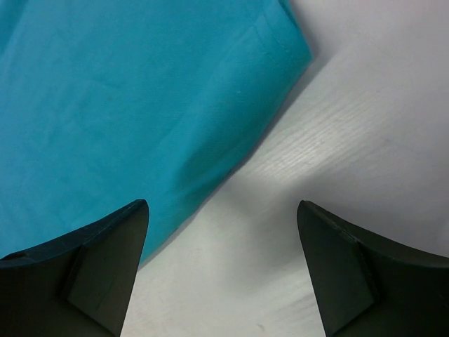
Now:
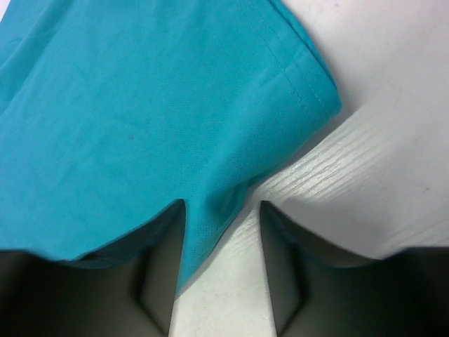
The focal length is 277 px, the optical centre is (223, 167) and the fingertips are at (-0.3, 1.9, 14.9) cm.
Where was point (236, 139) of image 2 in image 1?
[208, 96]
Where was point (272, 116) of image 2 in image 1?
[242, 70]
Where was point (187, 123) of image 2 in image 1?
[161, 81]
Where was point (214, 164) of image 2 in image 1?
[188, 122]
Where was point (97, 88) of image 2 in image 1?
[75, 48]
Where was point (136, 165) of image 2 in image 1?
[114, 126]
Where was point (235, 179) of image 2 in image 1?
[210, 137]
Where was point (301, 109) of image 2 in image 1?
[269, 62]
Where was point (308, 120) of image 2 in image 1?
[278, 73]
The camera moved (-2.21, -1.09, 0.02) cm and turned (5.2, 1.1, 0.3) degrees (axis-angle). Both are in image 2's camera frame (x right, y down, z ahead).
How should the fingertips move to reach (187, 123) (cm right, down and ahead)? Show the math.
Same point in image 1: (161, 81)
Lens distortion: small
Without the rotation = (161, 81) rotated by (-5.2, -1.1, -0.3) degrees = (157, 108)
Shift in x = 157 - 187 = -30 px
Pixels from centre = 157 - 223 = -66 px
Depth = (focal length * move right - pixels from centre * move ahead) / shift = (277 * (-2.21) - (-66) * 0.02) / (-30) = (-612.17 - (-1.32)) / (-30) = -610.85 / (-30) = 20.4 cm
Right of the camera = (x - centre x) * depth / focal length = (187 - 223) * 20.4 / 277 = -2.7 cm
Down from the camera = (y - centre y) * depth / focal length = (123 - 167) * 20.4 / 277 = -3.2 cm
From the fingertips = (right, down, depth) - fingertips = (-2.7, -3.2, 20.4) - (-0.3, 1.9, 14.9) = (-2.4, -5.1, 5.5) cm
Is that point where the fingertips would close? no
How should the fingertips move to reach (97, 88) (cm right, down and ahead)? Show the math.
Same point in image 1: (75, 48)
Lens distortion: small
Without the rotation = (75, 48) rotated by (-5.2, -1.1, -0.3) degrees = (73, 76)
Shift in x = 73 - 97 = -24 px
Pixels from centre = 73 - 223 = -150 px
Depth = (focal length * move right - pixels from centre * move ahead) / shift = (277 * (-2.21) - (-150) * 0.02) / (-24) = (-612.17 - (-3)) / (-24) = -609.17 / (-24) = 25.4 cm
Right of the camera ~ -11.7 cm
Down from the camera ~ -7.4 cm
From the fingertips = (right, down, depth) - fingertips = (-11.7, -7.4, 25.4) - (-0.3, 1.9, 14.9) = (-11.4, -9.3, 10.5) cm
Is that point where the fingertips would close? no
